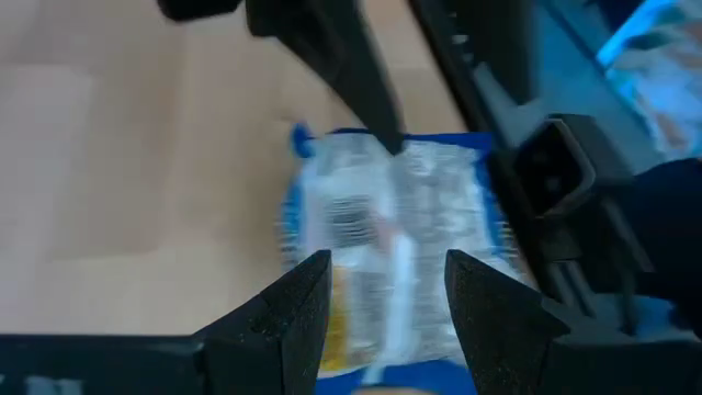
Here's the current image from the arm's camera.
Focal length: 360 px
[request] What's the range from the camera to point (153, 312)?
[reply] 15.4 centimetres
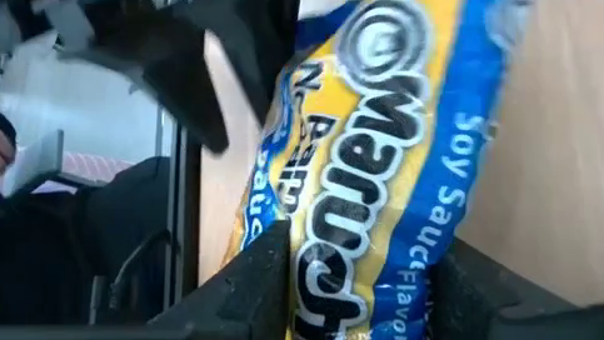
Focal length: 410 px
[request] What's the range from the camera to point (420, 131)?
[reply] 8.1 centimetres
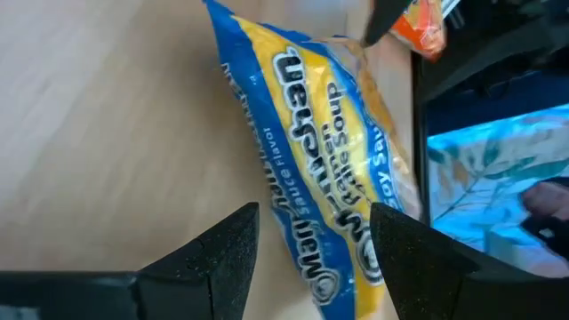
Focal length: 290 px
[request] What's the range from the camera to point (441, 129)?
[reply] 245.8 centimetres
